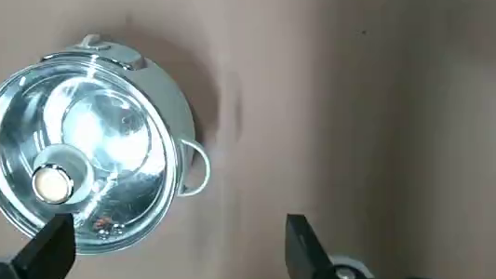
How far is the lid near x=85, y=171 from the end effector fingertips?
A. 26.3cm
B. 15.4cm
A. 26.3cm
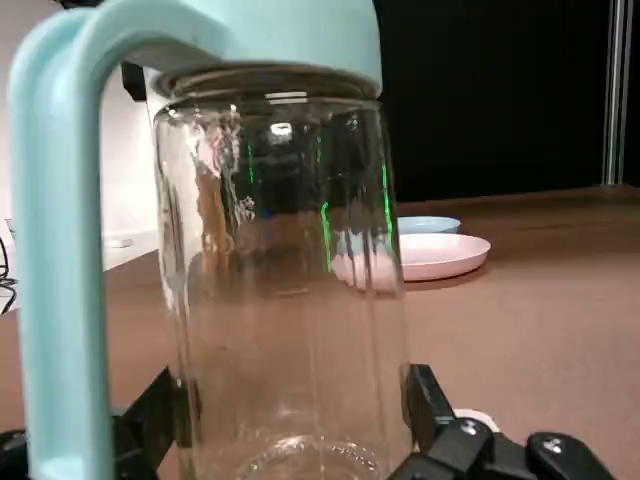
How far is the white plate near x=436, y=247 from the end effector fingertips?
A. 75.1cm
B. 40.7cm
C. 138.6cm
D. 256.0cm
B. 40.7cm
